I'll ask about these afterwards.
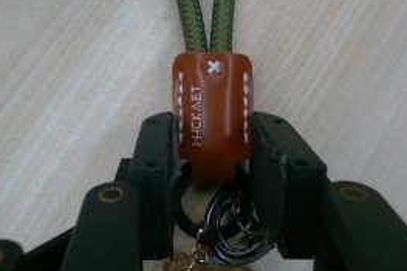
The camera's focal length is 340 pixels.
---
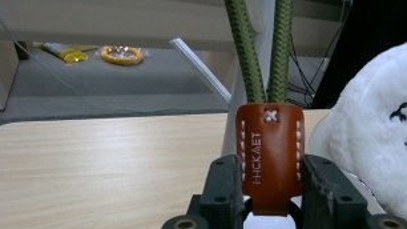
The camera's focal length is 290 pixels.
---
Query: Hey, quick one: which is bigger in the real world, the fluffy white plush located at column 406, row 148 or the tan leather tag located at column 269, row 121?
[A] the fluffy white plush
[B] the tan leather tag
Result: [A] the fluffy white plush
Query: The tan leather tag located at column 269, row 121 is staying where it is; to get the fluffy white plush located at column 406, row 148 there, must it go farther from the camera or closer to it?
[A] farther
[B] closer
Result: [B] closer
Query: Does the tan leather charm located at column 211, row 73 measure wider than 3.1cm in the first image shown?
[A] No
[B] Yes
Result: [A] No
